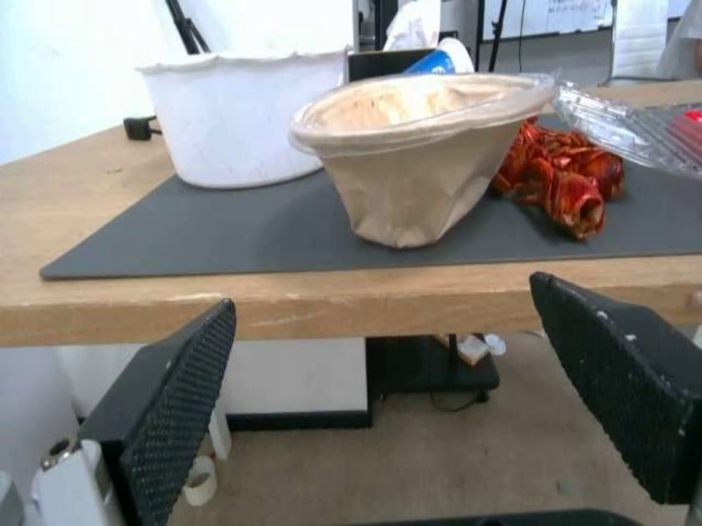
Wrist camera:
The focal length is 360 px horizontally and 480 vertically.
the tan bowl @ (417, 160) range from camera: 7.1 in
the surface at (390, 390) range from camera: 46.3 in
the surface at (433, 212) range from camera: 8.2 in
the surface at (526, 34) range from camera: 90.6 in
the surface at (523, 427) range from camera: 43.0 in
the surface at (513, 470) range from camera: 38.9 in
